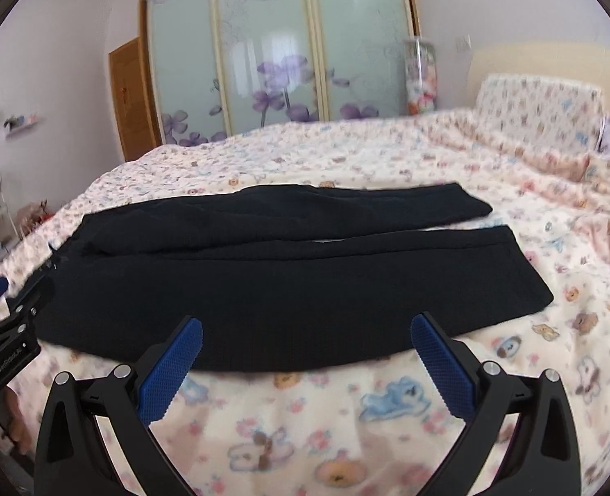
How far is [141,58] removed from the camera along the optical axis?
1537mm

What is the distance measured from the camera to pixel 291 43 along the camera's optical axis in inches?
63.56

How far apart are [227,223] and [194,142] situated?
2.23m

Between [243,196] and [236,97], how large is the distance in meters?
1.96

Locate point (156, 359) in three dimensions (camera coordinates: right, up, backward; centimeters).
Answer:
(-5.3, -4.0, -7.2)

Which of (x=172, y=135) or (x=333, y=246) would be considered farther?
(x=172, y=135)

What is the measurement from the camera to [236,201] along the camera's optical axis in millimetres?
444

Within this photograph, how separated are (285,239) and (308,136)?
0.81 m

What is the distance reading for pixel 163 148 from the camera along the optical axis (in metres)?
1.17

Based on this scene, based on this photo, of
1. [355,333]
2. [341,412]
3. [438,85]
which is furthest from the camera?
[438,85]

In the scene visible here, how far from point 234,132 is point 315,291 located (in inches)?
88.20

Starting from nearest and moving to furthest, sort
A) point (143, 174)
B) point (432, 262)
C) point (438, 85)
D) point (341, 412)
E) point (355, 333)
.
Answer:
point (341, 412) → point (355, 333) → point (432, 262) → point (143, 174) → point (438, 85)

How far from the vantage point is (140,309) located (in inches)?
9.66

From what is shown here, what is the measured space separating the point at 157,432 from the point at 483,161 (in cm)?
79.3

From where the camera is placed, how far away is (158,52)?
1576mm

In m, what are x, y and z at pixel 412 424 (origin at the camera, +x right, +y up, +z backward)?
(0.071, -0.117, -0.126)

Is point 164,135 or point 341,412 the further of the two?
point 164,135

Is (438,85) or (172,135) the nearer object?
(438,85)

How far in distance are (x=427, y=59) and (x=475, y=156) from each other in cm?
151.7

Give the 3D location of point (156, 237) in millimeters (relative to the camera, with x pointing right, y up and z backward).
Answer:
(-245, 15, -364)

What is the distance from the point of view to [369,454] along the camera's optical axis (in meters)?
0.11

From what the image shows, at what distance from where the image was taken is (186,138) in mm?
2117

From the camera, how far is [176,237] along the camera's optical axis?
1.193 feet
